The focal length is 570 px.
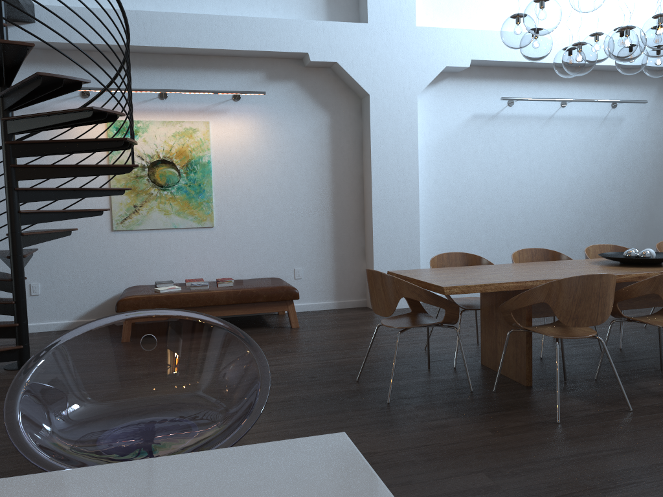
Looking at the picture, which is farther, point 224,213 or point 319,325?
point 224,213

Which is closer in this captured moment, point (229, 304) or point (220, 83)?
point (229, 304)

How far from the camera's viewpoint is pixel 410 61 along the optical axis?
678cm

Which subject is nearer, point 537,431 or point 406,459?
point 406,459

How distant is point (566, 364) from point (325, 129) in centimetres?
388

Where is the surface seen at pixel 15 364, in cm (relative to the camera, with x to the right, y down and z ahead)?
(-267, 98, 485)

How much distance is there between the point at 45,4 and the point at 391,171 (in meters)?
4.13

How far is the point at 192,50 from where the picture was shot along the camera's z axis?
622cm

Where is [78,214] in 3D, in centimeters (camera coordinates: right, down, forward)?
(-234, -31, 532)

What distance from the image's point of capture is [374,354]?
4.83 m

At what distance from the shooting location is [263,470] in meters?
0.88

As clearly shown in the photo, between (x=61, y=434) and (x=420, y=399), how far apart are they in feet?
9.24

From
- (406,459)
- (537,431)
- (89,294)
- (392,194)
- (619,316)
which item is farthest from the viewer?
(392,194)

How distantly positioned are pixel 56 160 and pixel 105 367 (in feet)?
18.0

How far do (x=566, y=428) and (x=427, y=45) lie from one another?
5002 millimetres

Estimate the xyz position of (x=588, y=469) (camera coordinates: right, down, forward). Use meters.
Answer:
(1.20, 1.03, 2.68)

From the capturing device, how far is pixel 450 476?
104 inches

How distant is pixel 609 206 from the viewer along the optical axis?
26.3ft

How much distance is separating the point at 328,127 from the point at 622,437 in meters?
4.83

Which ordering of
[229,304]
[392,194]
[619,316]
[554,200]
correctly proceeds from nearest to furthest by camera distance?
[619,316]
[229,304]
[392,194]
[554,200]

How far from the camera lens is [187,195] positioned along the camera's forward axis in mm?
6498

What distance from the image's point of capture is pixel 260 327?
6.10 metres

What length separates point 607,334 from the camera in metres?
3.96
